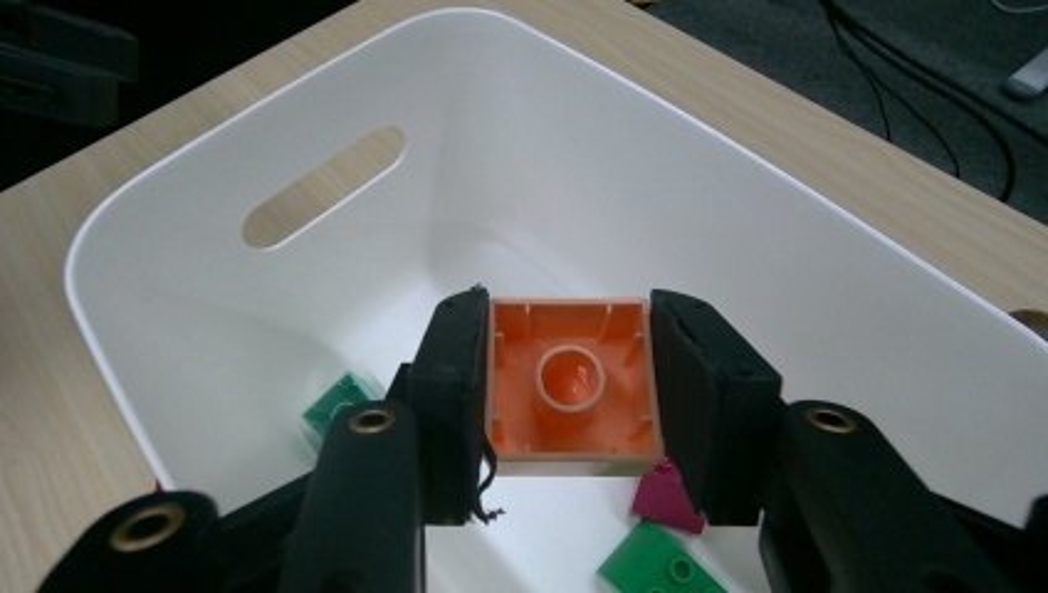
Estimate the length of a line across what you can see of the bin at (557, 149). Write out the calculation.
Actual size ≈ 25.2 cm
Opposite edges: (68, 255), (930, 266)
Size in pixels = √((930 - 68)² + (266 - 255)²) = 862 px
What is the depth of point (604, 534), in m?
0.25
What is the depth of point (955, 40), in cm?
135.3
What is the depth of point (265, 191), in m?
0.21
